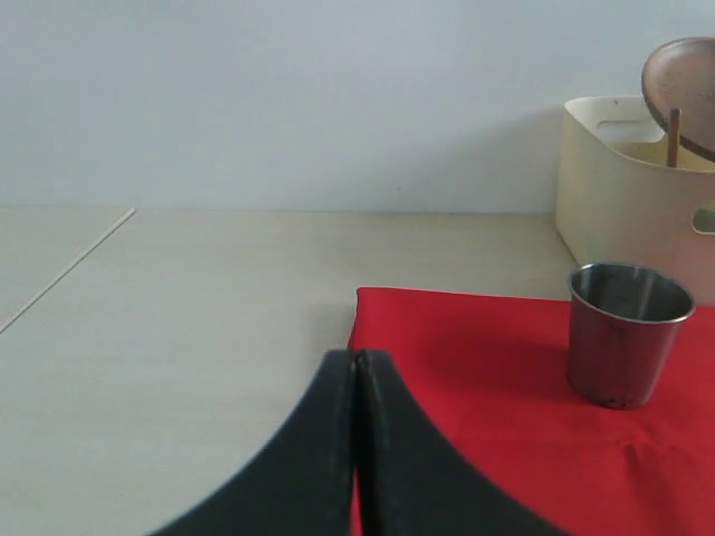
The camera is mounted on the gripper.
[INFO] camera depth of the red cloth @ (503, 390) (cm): 38.0
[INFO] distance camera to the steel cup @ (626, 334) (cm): 33.6
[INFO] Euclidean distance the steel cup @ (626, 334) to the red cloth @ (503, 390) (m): 0.089
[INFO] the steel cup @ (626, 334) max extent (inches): 3.7
